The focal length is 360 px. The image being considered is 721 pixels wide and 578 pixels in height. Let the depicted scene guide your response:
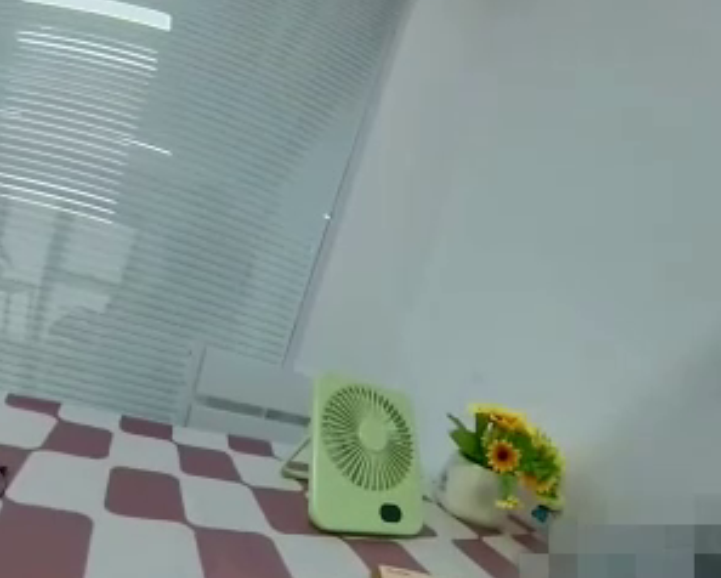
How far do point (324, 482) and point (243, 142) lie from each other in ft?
2.612

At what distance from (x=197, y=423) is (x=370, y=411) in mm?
510

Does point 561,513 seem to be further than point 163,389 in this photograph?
No

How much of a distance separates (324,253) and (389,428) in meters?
0.612

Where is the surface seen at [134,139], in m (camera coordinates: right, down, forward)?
(-0.469, -0.356, 0.735)

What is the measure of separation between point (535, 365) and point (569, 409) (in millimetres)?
103

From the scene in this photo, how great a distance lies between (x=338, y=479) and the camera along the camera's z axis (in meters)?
0.295

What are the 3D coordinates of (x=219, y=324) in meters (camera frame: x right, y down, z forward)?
(-0.316, 0.069, 0.795)

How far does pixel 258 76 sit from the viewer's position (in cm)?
87.3

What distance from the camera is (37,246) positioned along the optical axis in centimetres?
62.5

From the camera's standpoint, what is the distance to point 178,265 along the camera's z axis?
2.505 feet

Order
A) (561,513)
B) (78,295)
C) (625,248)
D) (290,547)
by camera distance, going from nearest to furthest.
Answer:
(290,547), (561,513), (625,248), (78,295)

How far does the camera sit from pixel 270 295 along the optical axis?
0.858 m

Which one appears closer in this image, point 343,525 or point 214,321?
point 343,525

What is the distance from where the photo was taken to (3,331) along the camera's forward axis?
573 mm

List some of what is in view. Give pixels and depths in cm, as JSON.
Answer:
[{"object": "green fan", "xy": [362, 450], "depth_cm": 32.8}]

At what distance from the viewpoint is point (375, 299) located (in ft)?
3.165

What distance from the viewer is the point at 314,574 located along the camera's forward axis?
0.657 feet
